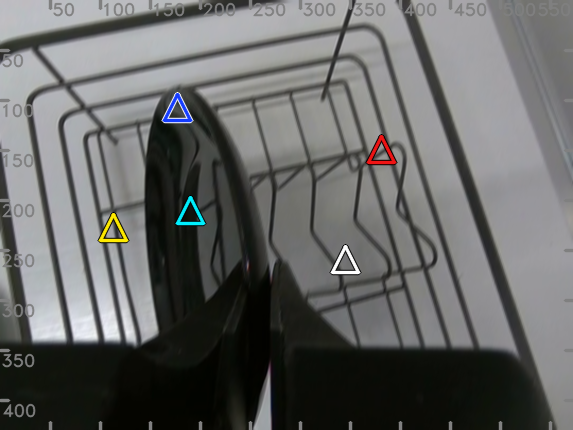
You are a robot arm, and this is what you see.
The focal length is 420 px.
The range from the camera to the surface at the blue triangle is 18 cm.
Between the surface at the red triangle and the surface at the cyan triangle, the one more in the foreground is the surface at the cyan triangle.
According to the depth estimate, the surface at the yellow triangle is 32 cm from the camera.
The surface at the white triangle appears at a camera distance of 34 cm.
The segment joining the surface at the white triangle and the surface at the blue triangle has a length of 20 cm.
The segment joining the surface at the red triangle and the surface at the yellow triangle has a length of 23 cm.
